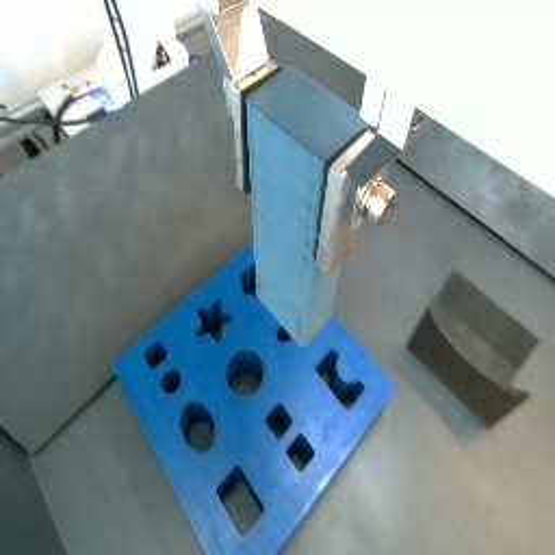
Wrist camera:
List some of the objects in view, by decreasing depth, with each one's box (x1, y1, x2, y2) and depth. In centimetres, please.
- gray curved block: [410, 273, 538, 425]; 45.7 cm
- blue shape sorting board: [115, 247, 392, 555]; 35.6 cm

